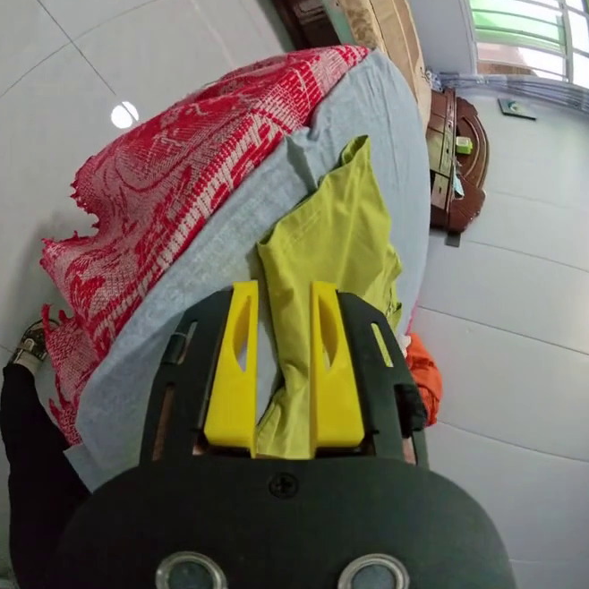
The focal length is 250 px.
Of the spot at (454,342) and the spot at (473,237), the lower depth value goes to the spot at (454,342).
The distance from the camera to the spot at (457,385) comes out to 109.4 centimetres.
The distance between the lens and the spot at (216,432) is 6.1 centimetres.
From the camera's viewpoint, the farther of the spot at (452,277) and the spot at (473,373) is the spot at (452,277).
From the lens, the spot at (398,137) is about 38.7 centimetres away.
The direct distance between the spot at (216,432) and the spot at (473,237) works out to 183.0 centimetres.
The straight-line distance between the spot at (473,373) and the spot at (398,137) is 122.0 centimetres.
